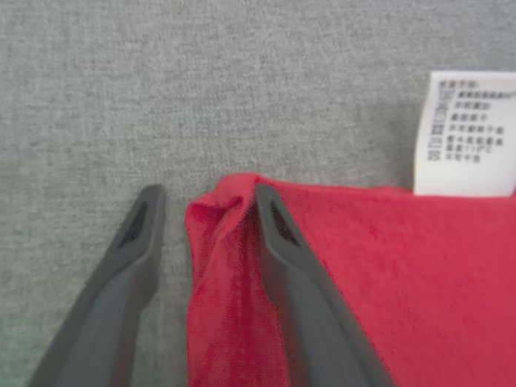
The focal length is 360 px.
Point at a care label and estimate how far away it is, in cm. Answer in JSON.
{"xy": [480, 103], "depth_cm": 9.4}
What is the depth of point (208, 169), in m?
0.095
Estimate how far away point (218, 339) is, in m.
0.086
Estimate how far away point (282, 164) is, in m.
0.097
